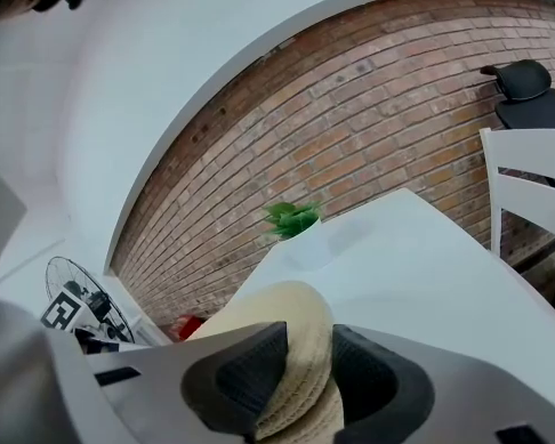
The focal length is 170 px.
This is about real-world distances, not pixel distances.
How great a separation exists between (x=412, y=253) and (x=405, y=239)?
0.05m

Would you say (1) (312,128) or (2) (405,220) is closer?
(2) (405,220)

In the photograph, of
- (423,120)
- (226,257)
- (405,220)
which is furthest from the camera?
(226,257)

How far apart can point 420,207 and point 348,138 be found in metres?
0.37

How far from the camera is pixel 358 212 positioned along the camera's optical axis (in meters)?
0.55

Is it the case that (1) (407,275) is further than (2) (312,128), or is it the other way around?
(2) (312,128)

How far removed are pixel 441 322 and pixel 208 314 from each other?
1579 mm

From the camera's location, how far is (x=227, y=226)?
896 millimetres

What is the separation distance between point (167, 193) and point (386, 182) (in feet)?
3.74

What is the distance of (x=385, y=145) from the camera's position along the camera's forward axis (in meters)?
0.52

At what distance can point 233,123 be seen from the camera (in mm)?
706

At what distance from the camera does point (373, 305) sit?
0.19m

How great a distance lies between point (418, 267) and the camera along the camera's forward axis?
0.19 meters

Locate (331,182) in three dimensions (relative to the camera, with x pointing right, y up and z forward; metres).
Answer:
(0.205, 0.158, 0.641)

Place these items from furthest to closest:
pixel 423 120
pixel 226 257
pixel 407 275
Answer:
pixel 226 257 → pixel 423 120 → pixel 407 275

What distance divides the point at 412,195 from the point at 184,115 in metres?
0.90

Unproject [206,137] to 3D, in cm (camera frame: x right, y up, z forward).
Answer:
(-33.9, 39.4, 77.2)

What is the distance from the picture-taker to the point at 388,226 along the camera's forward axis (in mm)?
347

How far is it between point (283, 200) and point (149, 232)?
1.11 m

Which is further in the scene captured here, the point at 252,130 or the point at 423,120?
the point at 252,130

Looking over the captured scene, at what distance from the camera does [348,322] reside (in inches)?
7.55

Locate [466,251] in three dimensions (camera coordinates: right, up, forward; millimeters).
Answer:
(257, -34, 150)

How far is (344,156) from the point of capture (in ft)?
1.95
